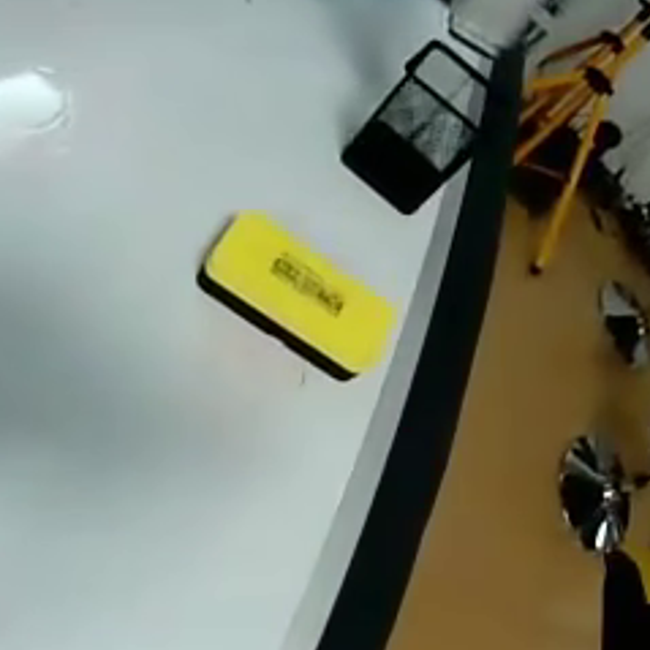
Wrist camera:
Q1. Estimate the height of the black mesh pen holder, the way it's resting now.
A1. 3.8 in

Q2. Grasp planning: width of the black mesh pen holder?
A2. 2.8 in

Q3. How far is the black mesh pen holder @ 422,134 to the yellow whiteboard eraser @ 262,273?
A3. 6.4 in

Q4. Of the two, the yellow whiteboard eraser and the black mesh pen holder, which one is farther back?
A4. the black mesh pen holder

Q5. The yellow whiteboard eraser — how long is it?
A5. 4.4 in

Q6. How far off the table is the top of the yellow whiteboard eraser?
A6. 1.1 in

